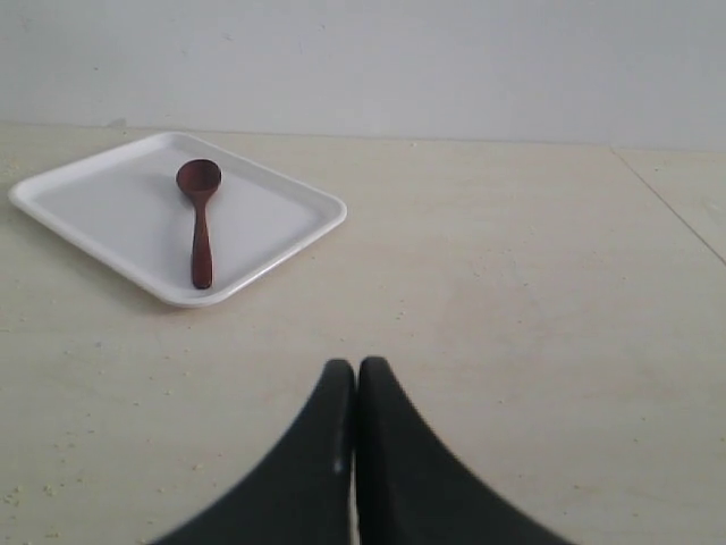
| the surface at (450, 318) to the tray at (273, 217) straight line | 19.3 cm |
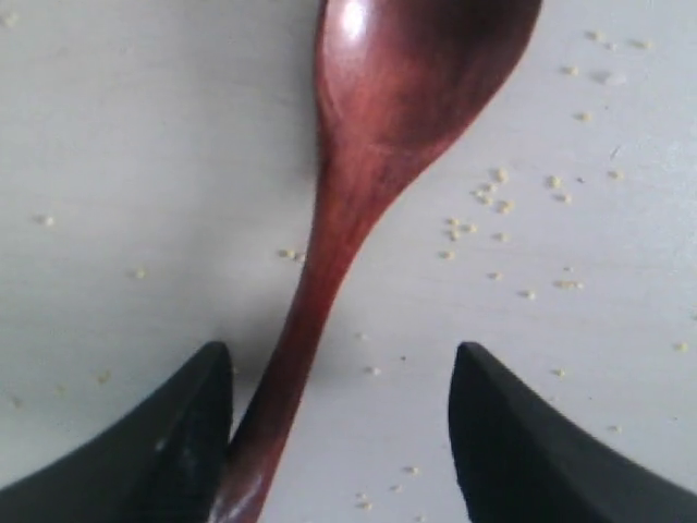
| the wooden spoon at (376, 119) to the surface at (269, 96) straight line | 2.5 cm |
